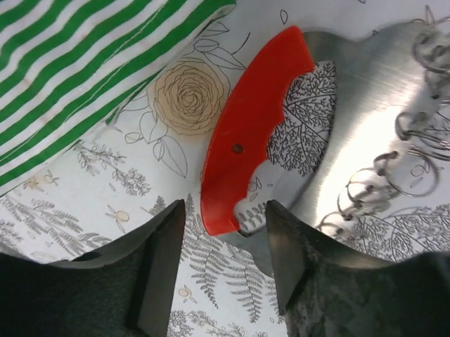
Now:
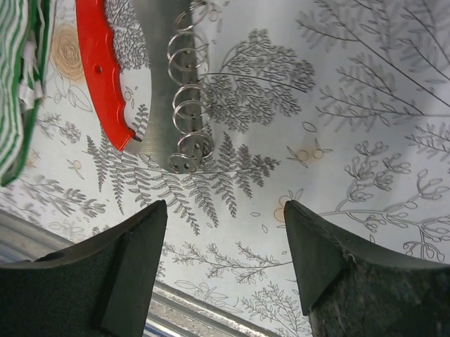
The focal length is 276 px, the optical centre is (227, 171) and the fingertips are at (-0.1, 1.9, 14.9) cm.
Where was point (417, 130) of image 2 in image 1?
out of view
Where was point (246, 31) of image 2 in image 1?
[438, 201]
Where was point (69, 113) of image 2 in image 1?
[144, 162]
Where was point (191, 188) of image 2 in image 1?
[273, 290]
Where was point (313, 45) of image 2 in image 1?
out of view
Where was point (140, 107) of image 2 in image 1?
[261, 204]
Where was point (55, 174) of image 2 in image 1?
[77, 211]
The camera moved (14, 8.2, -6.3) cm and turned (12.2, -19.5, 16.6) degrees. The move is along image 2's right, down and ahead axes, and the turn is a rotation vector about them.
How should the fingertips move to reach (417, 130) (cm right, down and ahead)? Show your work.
Same point in image 1: out of view, so can't triangulate
Depth ≈ 14.1 cm
Right of the camera = (x - centre x) * depth / focal length = (417 - 227) * 14.1 / 276 = 9.7 cm
Down from the camera = (y - centre y) * depth / focal length = (130 - 171) * 14.1 / 276 = -2.1 cm
From the fingertips = (right, down, depth) - fingertips = (9.7, -2.1, 14.1) - (-0.1, 1.9, 14.9) = (9.8, -4.0, -0.8) cm
Between the fingers? no
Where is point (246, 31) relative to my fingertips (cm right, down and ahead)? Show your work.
Same point in image 1: (438, 201)
Lens distortion: small
Corrected for the turn = (438, 201) rotated by (-12.2, 19.5, -16.6) degrees = (671, 179)
Shift in x = 671 - 246 = 425 px
Pixels from centre = 671 - 227 = 444 px
Depth = (focal length * move right - pixels from centre * move ahead) / shift = (276 * 14 - 444 * (-6.3)) / 425 = (3864 - (-2797.2)) / 425 = 6661.2 / 425 = 15.7 cm
Right of the camera = (x - centre x) * depth / focal length = (246 - 227) * 15.7 / 276 = 1.1 cm
Down from the camera = (y - centre y) * depth / focal length = (31 - 171) * 15.7 / 276 = -8.0 cm
From the fingertips = (right, down, depth) - fingertips = (1.1, -8.0, 15.7) - (-0.1, 1.9, 14.9) = (1.2, -9.9, 0.8) cm
Between the fingers? no
